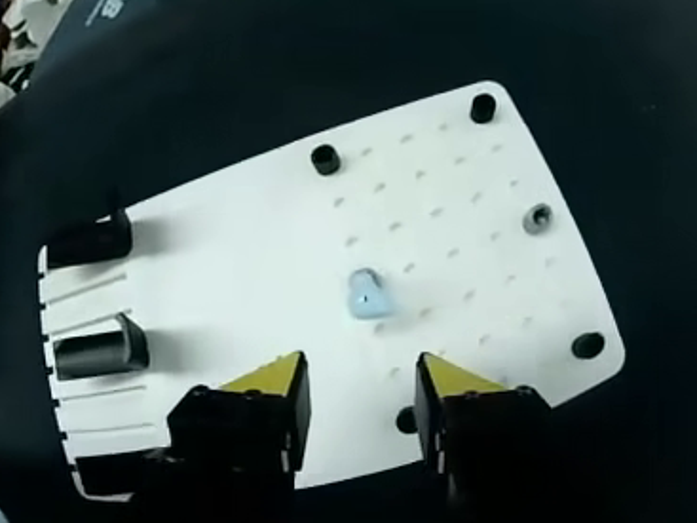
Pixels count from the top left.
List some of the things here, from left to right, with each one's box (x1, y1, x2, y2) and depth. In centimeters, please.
- white plastic board: [40, 82, 625, 487]; 17.6 cm
- black cylinder: [311, 145, 342, 177]; 18.7 cm
- light blue plastic piece: [348, 268, 393, 320]; 13.5 cm
- black cylinder: [469, 93, 498, 124]; 18.3 cm
- black cylinder: [572, 333, 606, 359]; 13.9 cm

